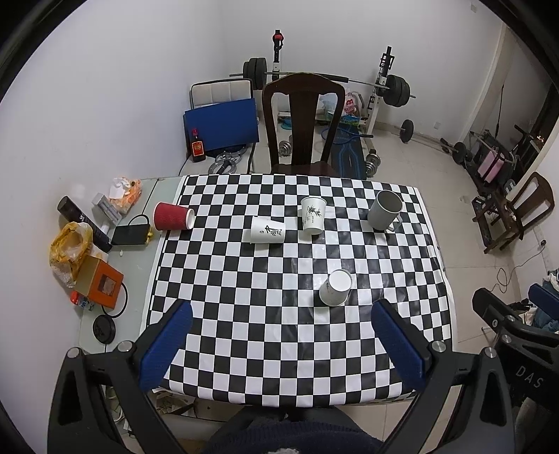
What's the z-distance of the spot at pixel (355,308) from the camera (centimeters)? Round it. 49 cm
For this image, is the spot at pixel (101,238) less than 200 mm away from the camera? nope
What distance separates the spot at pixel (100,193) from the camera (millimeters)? 531 mm
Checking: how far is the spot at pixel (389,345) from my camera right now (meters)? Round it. 0.08 m
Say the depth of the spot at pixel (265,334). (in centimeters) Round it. 46 cm
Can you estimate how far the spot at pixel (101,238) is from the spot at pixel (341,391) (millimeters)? 805 mm
